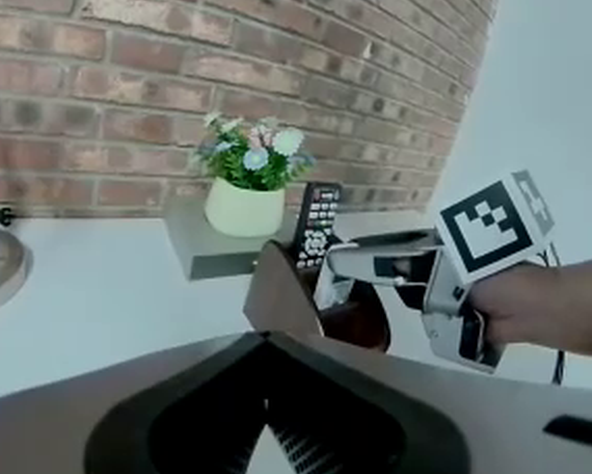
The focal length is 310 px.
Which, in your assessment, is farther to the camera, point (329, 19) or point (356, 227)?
point (356, 227)

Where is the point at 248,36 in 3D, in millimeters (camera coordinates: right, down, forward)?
(-76, -334, 452)

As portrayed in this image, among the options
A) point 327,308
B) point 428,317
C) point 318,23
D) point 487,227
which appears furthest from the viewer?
point 318,23

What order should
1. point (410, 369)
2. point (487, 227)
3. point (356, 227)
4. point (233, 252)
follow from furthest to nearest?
1. point (356, 227)
2. point (233, 252)
3. point (487, 227)
4. point (410, 369)

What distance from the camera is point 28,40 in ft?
0.920

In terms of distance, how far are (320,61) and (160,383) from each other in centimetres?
62.2

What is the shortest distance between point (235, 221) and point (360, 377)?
0.414 metres

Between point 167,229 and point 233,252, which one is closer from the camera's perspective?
point 233,252

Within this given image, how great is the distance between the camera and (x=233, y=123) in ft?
1.367

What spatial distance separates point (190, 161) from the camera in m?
0.523

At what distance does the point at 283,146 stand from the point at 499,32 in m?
0.949

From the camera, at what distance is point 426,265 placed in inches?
10.27

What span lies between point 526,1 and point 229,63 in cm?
98.2

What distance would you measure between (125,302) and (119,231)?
0.532 feet

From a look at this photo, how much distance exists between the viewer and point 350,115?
2.210 ft

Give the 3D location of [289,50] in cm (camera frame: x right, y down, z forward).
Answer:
(-0.6, -33.7, 50.7)

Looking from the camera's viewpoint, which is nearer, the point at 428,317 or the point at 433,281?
the point at 433,281

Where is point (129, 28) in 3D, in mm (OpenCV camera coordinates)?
(-236, -295, 349)

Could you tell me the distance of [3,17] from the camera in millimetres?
244

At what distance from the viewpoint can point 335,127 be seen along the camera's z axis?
2.195ft

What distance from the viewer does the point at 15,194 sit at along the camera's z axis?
38.0 centimetres

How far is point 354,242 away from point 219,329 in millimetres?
197

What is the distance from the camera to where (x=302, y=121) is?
2.000ft
